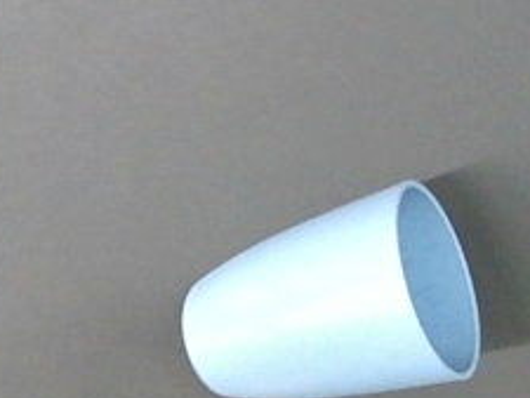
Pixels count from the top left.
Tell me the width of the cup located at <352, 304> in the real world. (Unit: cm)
6.9 cm, roughly.
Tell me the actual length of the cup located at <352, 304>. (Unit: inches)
4.7 in or so.
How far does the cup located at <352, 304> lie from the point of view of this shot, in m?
It's about 0.327 m away.
